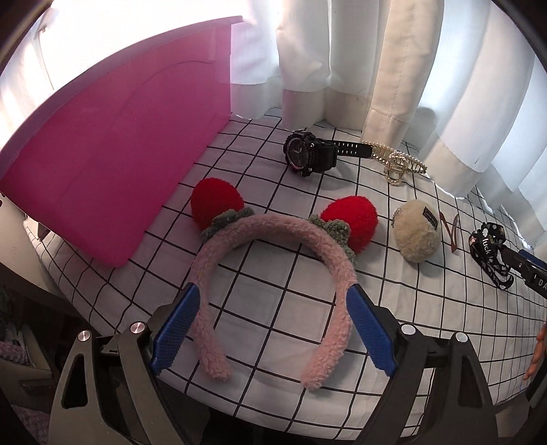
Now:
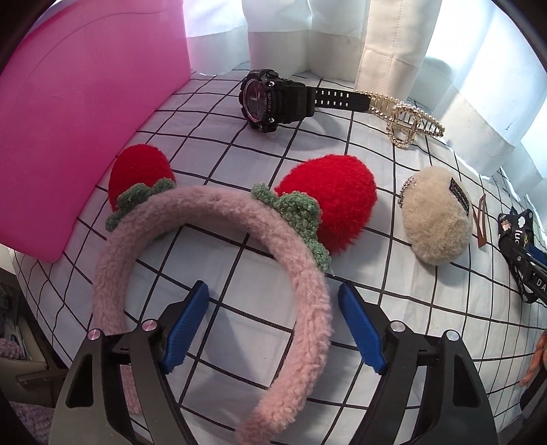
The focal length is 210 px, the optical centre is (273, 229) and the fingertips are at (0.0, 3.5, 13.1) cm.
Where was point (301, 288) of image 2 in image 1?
[341, 272]
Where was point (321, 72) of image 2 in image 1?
[334, 122]
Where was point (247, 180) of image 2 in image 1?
[294, 210]
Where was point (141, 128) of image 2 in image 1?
[197, 161]
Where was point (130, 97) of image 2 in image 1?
[192, 135]
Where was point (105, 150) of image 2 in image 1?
[172, 177]
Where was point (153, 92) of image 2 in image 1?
[205, 131]
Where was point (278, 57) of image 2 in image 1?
[305, 112]
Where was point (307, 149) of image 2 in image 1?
[331, 189]
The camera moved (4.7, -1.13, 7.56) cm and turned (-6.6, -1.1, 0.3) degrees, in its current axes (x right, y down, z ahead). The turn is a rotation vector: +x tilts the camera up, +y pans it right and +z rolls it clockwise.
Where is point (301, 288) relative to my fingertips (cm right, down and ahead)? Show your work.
In image 1: (341, 272)
Lens distortion: too large to triangulate
Depth by eye: about 9.4 cm
Right of the camera: about 1.3 cm
Down from the camera: about 2.8 cm
From the fingertips = (right, down, depth) - fingertips = (1.3, 2.8, 9.4) - (0.0, 3.5, 13.1) = (1.3, -0.7, -3.7) cm
If I closed now, would that point be between the fingertips? maybe
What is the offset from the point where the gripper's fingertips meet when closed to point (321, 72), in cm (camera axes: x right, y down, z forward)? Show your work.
In image 1: (334, 122)
Lens distortion: significant, but it mostly cancels in the depth
With the camera's turn undone = (334, 122) rotated by (6.6, 1.1, -0.3) degrees = (342, 88)
Shift in x = 342 - 321 = 21 px
Pixels from centre = 342 - 273 = 69 px
Depth = (focal length * move right - pixels from centre * move ahead) / shift = (210 * 4.7 - 69 * 7.56) / 21 = (987 - 521.64) / 21 = 465.36 / 21 = 22.2 cm
Right of the camera: about 6.4 cm
Down from the camera: about -21.3 cm
From the fingertips = (right, down, depth) - fingertips = (6.4, -21.3, 22.2) - (0.0, 3.5, 13.1) = (6.4, -24.8, 9.1) cm
If I closed now, would that point be between the fingertips? no
